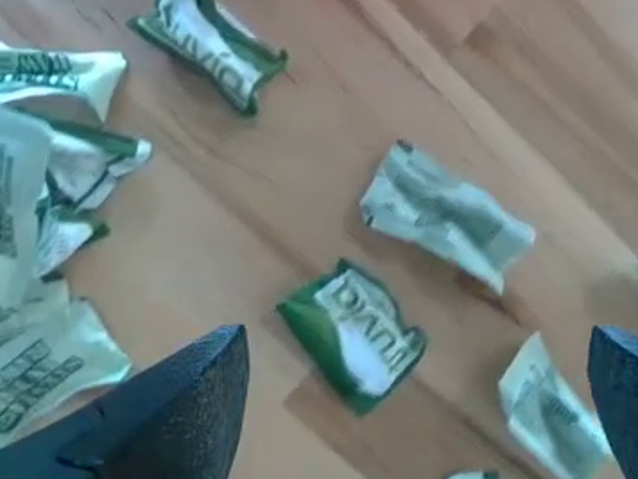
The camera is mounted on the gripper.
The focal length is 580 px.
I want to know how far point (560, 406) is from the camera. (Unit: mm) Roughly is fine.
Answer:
Somewhere near 207 mm.
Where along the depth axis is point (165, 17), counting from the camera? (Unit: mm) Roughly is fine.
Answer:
199 mm or so.
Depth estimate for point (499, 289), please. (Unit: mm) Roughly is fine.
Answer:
Looks like 205 mm.
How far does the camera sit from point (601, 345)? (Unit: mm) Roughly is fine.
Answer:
98 mm, roughly.
